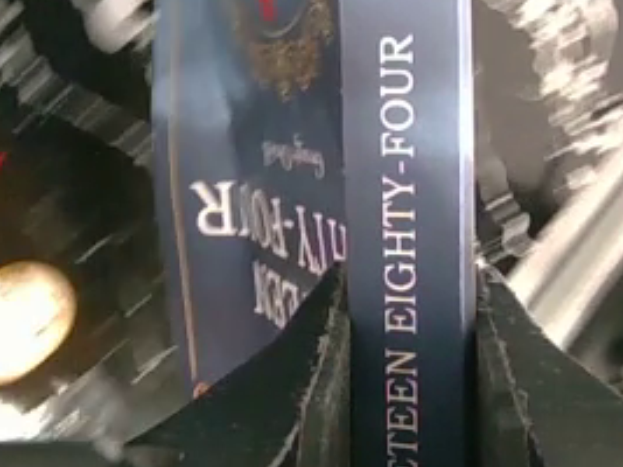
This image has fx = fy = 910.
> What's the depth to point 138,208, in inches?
10.5in.
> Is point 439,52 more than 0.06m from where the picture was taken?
Yep.
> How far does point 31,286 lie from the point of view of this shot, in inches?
9.9in.
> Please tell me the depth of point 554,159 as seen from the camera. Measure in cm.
38.7cm.
